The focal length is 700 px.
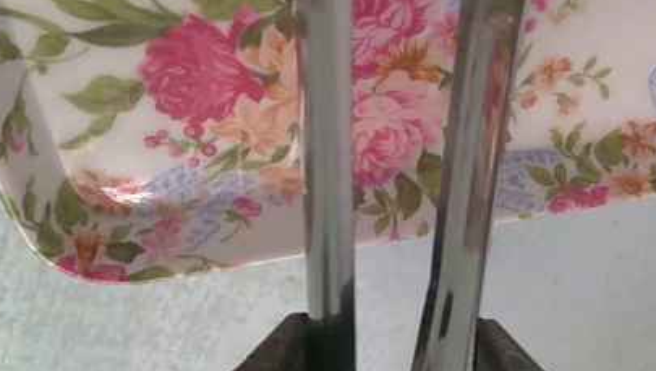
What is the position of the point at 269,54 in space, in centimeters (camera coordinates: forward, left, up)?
(16.8, 1.3, 3.0)

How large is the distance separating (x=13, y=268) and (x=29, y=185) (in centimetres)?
4.1

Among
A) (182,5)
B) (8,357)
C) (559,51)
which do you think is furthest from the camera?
(8,357)

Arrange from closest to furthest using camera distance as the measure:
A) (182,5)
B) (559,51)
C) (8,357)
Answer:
1. (182,5)
2. (559,51)
3. (8,357)

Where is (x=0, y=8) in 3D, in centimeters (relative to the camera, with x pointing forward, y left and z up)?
(15.1, 6.5, 3.5)

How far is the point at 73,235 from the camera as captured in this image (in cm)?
17.8

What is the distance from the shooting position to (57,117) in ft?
0.550

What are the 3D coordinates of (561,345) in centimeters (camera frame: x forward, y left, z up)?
(26.5, -9.3, -6.4)

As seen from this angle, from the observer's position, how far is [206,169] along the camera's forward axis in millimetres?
183

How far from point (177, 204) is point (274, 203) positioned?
0.025m

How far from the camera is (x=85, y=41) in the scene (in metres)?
0.159

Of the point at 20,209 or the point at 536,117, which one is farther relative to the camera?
the point at 536,117

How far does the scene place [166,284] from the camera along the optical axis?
0.681 feet

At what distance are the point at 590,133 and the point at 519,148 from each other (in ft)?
0.075

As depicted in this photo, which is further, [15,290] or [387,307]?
[387,307]

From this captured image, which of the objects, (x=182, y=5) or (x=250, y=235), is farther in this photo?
(x=250, y=235)

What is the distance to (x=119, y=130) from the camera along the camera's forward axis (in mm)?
172

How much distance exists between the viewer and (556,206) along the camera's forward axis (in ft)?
0.643

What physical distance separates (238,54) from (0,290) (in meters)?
0.095

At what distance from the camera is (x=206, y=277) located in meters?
0.209

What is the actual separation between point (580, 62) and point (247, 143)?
0.091 meters

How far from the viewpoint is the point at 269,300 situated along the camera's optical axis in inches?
8.65

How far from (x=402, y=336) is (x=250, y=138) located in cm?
10.1
